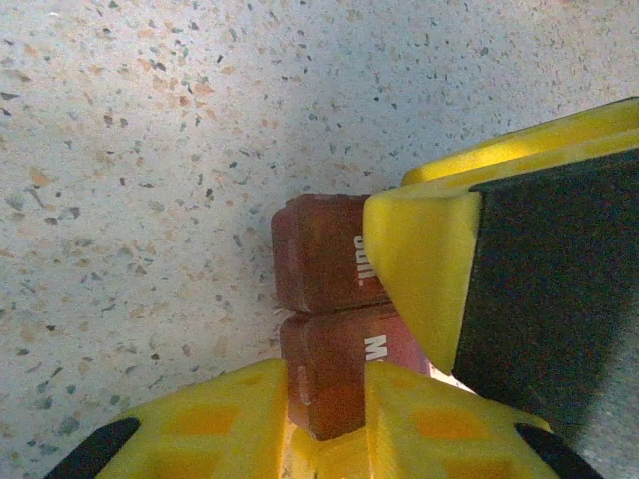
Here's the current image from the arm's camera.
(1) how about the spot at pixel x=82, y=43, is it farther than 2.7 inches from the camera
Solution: yes
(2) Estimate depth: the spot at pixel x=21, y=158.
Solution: About 3.2 inches.
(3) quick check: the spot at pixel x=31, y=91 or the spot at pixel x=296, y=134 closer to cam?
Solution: Going with the spot at pixel x=31, y=91.
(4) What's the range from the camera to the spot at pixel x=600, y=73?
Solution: It's roughly 9.5 inches from the lens.
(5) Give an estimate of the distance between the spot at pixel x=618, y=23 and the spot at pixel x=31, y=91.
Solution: Straight line: 13.5 inches.
